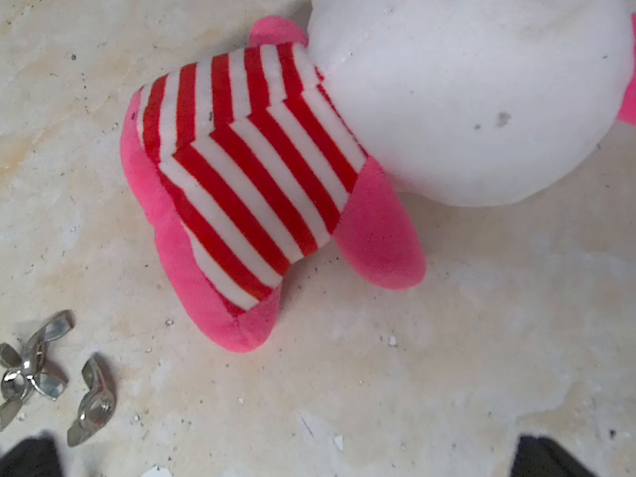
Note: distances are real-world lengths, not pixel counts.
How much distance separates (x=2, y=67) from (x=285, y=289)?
20.7 cm

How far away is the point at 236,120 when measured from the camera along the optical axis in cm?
15.3

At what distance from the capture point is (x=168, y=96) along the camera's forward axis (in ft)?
0.525

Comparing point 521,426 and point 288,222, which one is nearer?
point 288,222

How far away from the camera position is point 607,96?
157 mm

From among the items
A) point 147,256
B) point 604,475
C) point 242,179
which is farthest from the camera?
point 147,256

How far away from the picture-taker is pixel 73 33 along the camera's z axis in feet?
0.829

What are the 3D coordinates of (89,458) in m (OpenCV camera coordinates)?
(-0.101, 0.090, 0.212)

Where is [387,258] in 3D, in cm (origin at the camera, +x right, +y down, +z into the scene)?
(2.4, 0.6, 17.8)

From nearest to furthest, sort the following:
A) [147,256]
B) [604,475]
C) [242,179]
[242,179] < [604,475] < [147,256]

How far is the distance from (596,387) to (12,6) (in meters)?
0.345

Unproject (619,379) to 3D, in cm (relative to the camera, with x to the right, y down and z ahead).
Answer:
(11.1, 4.8, 20.1)

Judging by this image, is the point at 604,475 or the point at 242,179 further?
the point at 604,475

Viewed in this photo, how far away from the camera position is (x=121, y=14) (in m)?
0.251

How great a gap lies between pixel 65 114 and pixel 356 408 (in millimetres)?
201

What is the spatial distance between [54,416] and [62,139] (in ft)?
0.422

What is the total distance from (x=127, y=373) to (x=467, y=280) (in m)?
0.154

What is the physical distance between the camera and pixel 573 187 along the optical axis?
0.214 metres

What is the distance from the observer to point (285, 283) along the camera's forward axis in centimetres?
21.7

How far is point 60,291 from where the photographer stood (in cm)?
22.8

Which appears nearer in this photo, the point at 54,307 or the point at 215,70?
the point at 215,70

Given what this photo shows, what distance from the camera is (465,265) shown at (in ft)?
0.697

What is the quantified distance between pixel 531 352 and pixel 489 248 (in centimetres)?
4.0
